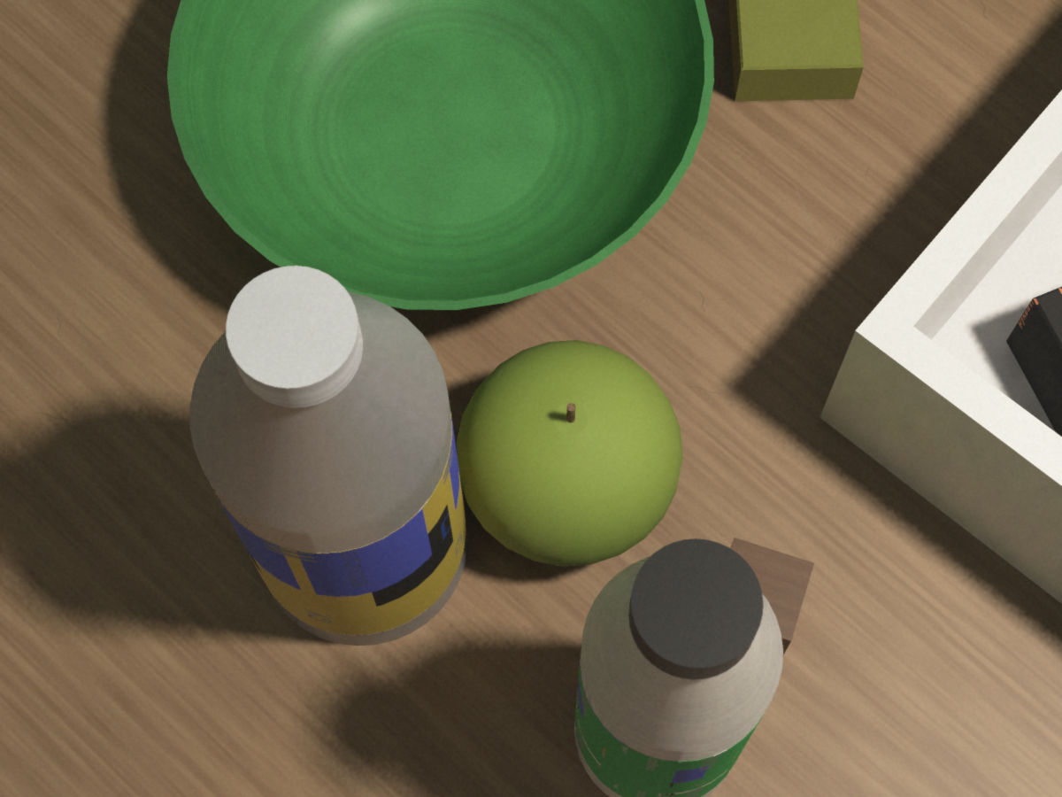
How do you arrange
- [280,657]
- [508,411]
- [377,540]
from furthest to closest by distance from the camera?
[280,657] > [508,411] > [377,540]

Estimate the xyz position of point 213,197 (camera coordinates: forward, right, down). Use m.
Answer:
(0.587, -0.099, -0.063)

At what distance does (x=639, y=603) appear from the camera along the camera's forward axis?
0.429 m

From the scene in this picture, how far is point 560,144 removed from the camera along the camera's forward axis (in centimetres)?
64.4

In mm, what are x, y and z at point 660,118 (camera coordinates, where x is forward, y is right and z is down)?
(621, 43, -92)

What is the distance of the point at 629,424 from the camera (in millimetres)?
551

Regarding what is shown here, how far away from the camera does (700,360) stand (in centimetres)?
62.2

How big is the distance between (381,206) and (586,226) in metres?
0.072

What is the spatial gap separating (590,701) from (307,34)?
0.914 feet

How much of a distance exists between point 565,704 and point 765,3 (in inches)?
9.67

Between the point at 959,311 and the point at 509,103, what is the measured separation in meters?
0.168

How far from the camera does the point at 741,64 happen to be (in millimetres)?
634

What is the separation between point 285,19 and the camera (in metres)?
0.645

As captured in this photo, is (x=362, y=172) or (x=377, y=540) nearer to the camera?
(x=377, y=540)

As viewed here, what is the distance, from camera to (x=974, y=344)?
2.033 feet

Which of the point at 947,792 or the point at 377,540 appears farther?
the point at 947,792

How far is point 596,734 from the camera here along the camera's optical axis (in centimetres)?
50.6
